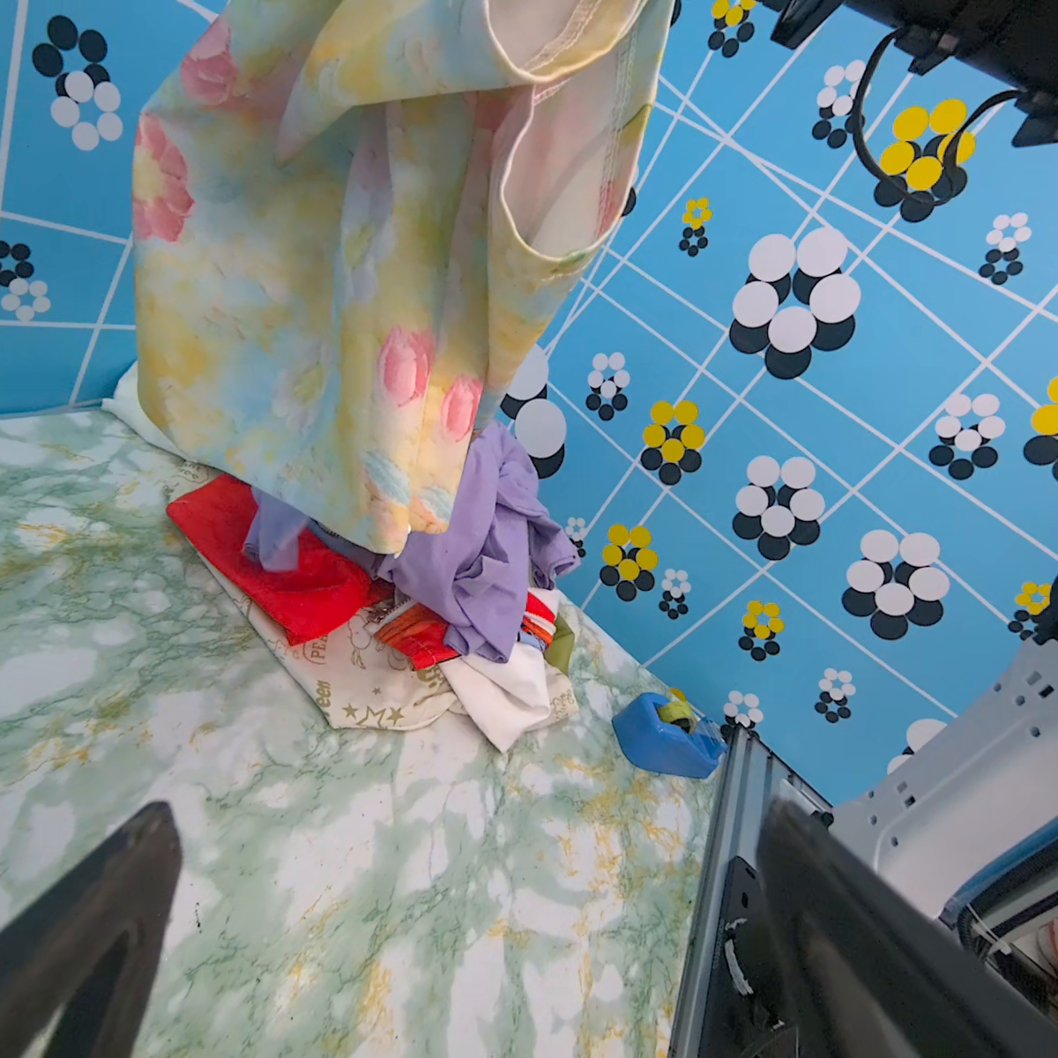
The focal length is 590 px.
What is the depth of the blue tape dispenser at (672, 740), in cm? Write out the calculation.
Actual span ≈ 11.9 cm
Edge pixels: (625, 708), (714, 770)
Span in the image = √((714 − 625)² + (770 − 708)²) = 108 px
Depth = focal length × actual span / span in the image = 590 × 11.9 / 108 = 65.0 cm
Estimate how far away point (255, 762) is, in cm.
41.5
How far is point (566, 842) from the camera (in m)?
0.50
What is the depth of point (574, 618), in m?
0.78
